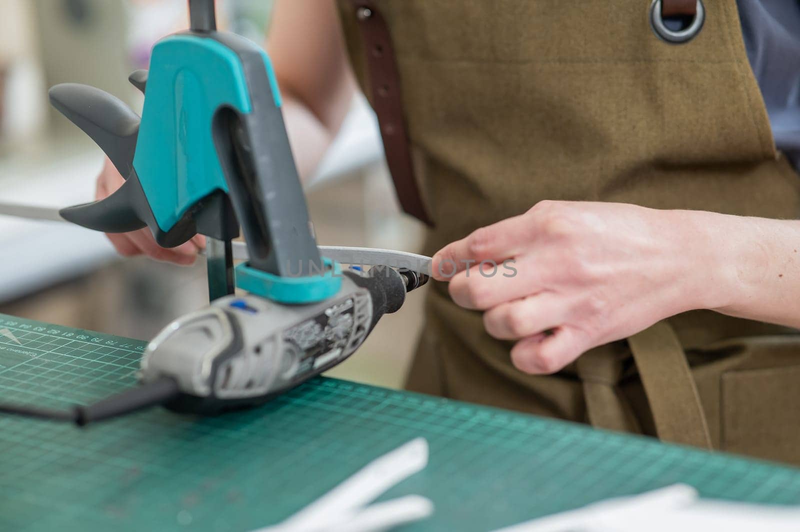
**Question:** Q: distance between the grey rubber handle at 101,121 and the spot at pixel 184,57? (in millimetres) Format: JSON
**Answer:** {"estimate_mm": 90}

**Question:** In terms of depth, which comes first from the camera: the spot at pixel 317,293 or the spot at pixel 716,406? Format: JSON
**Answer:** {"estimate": "spot at pixel 317,293"}

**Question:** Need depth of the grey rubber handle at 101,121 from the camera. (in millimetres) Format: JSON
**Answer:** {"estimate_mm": 660}

